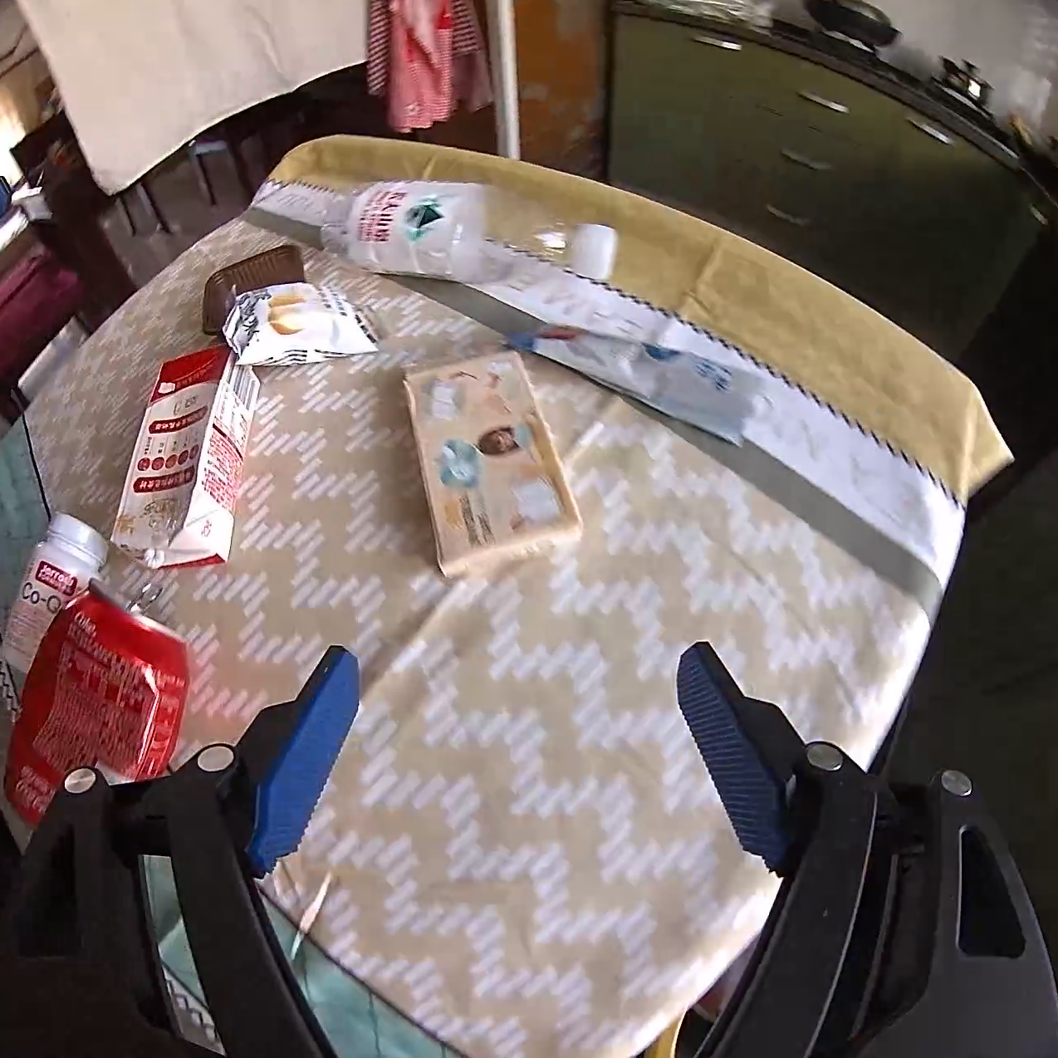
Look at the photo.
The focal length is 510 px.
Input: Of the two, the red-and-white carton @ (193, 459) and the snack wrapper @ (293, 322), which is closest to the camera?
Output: red-and-white carton
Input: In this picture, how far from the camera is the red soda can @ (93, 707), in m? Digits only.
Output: 0.136
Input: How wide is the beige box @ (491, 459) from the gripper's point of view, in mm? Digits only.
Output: 57
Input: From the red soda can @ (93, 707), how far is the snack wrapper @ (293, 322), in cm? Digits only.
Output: 20.4
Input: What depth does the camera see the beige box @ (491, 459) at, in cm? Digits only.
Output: 21.5
